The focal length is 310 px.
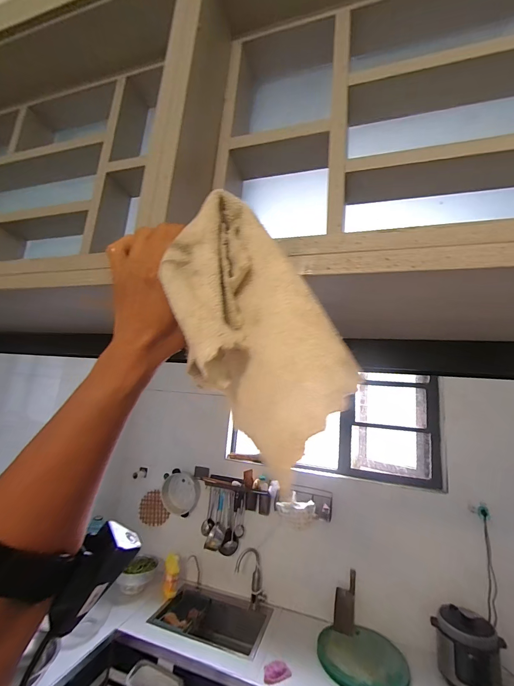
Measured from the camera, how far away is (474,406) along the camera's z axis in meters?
1.97

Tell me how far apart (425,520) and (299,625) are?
997 mm

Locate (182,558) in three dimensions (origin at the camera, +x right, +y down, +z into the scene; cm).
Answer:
(-54.4, 157.6, 227.7)

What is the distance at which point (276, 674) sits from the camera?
1.56 m

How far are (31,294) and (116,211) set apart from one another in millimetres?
748

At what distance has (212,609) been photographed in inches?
83.35

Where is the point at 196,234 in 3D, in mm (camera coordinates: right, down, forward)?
(-41, -73, 211)

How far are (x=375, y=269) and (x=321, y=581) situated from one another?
7.869ft

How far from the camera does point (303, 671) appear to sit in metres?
1.65

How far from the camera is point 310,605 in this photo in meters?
1.96

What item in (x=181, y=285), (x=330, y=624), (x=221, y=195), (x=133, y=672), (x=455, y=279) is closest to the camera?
(x=181, y=285)

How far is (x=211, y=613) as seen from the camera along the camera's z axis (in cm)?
209.8

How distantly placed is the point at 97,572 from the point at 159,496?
267.4 cm

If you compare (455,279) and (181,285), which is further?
(455,279)

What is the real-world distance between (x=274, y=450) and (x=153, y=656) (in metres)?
1.39

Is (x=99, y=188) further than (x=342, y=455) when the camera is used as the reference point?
No

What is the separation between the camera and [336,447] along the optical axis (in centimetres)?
225.1

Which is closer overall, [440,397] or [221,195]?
[221,195]

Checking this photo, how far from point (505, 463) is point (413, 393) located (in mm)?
634

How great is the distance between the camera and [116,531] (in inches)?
10.14

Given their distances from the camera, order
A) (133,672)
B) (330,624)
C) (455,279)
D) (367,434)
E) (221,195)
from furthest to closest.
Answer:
(367,434)
(330,624)
(133,672)
(455,279)
(221,195)

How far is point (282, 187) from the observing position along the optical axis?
48.2cm

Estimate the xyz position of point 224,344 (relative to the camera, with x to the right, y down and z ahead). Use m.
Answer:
(-0.017, 0.001, 0.160)
